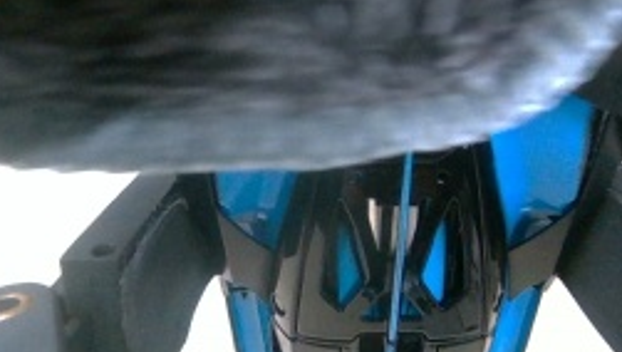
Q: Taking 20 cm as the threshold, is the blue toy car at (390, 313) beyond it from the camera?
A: no
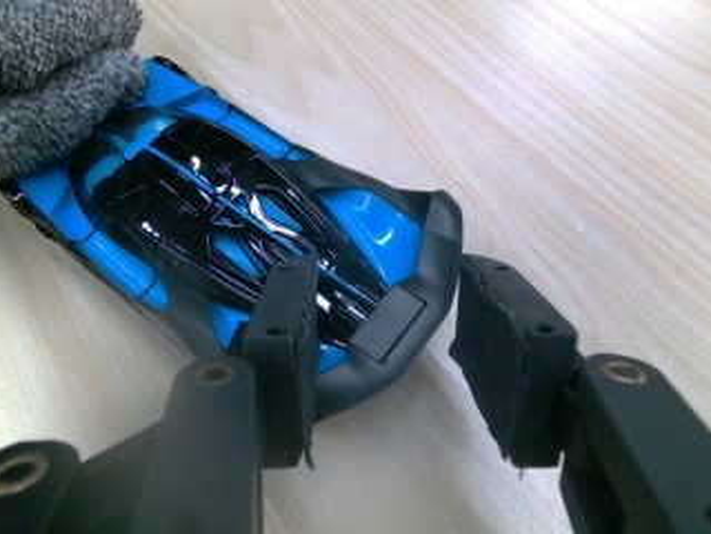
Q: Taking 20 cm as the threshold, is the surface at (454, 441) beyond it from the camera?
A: no
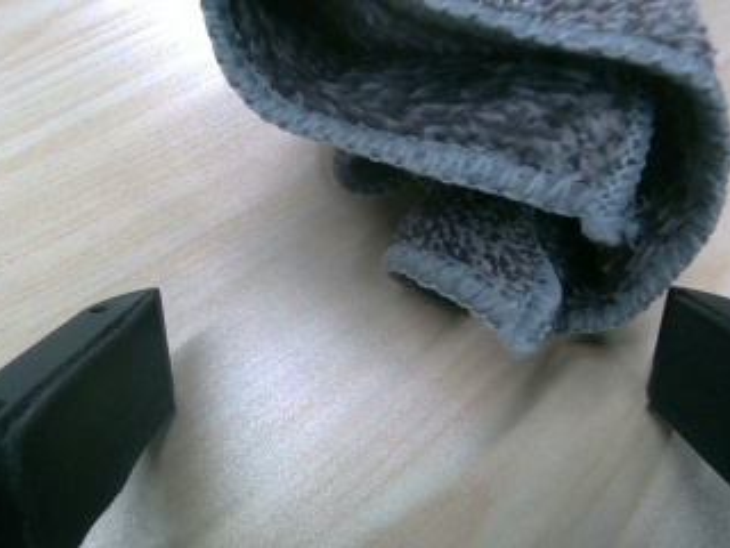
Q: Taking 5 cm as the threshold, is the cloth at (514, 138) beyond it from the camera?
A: yes
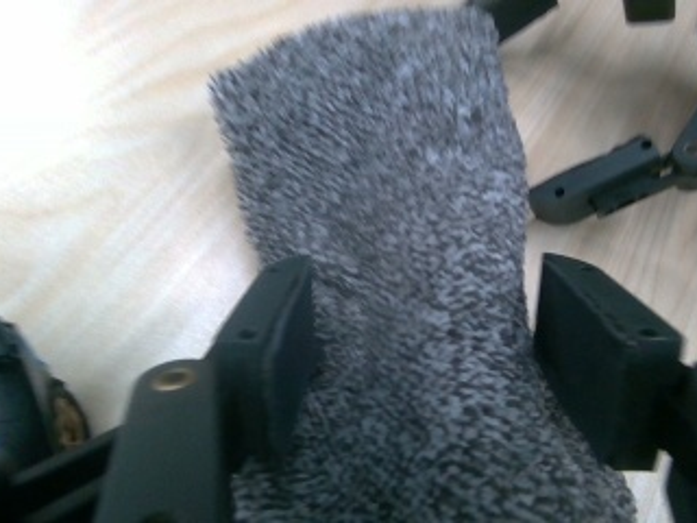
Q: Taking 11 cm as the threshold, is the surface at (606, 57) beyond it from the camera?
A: yes
